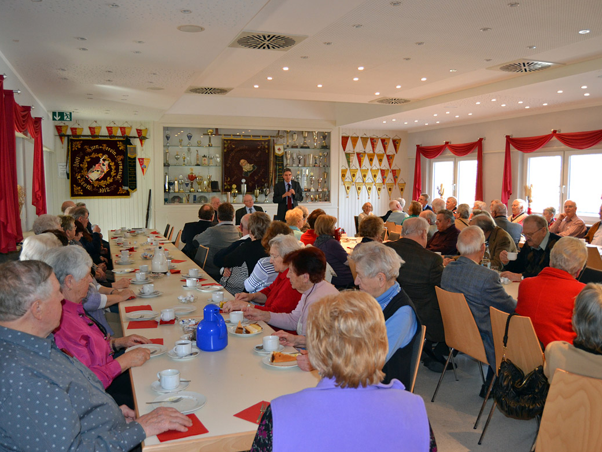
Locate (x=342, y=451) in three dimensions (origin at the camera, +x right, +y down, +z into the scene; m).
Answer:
(0.11, 0.62, 1.39)

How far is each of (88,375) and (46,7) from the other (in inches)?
131

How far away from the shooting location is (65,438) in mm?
1667

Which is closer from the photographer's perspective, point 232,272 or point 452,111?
point 232,272

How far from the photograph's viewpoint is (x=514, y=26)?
529 centimetres

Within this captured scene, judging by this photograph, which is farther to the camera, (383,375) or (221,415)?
(221,415)

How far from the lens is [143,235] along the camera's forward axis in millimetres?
9022

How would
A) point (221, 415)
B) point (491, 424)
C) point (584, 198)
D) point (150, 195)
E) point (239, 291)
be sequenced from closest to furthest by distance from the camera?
point (221, 415) → point (491, 424) → point (239, 291) → point (584, 198) → point (150, 195)

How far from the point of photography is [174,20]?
4406 mm

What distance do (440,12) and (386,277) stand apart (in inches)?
128

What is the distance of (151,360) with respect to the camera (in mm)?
2507

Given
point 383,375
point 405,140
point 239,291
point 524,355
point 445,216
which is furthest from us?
point 405,140

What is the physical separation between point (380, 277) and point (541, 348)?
3.82ft

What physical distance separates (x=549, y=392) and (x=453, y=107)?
8650mm

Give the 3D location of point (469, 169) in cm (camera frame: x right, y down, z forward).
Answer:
(427, -142, 1278)

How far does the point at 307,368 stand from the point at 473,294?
72.9 inches

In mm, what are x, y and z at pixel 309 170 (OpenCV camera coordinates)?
(216, -1487, 13480)

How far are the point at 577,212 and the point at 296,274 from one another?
891 cm

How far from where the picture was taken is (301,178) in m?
13.4

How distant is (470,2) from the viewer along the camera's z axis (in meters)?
4.56

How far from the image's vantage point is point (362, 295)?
5.14 ft

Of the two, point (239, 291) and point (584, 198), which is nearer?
point (239, 291)

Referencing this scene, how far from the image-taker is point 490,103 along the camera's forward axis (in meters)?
9.52
